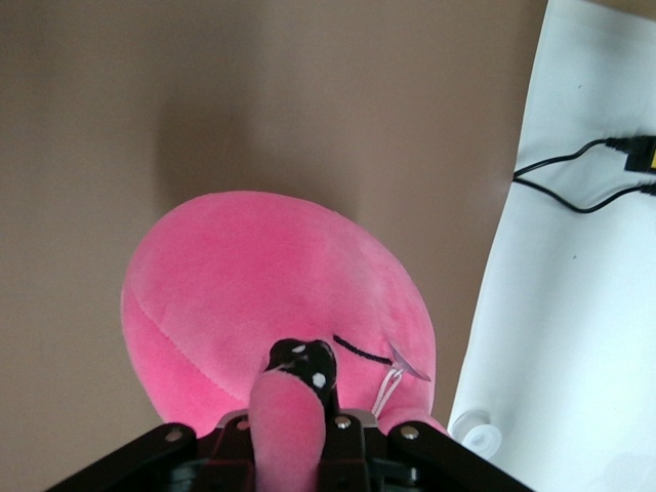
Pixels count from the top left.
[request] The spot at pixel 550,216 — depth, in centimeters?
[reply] The depth is 48.8 cm.
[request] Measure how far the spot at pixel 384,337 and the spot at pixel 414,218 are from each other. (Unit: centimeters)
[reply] About 29.8 cm.
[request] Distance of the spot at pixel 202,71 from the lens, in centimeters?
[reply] I'd say 35.4 cm.
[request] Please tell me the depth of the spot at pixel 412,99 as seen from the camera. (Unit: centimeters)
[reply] Depth: 40.6 cm.
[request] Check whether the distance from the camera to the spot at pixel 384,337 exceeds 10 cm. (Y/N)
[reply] Y
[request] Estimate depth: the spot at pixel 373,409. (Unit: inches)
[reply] 5.4 in, roughly.
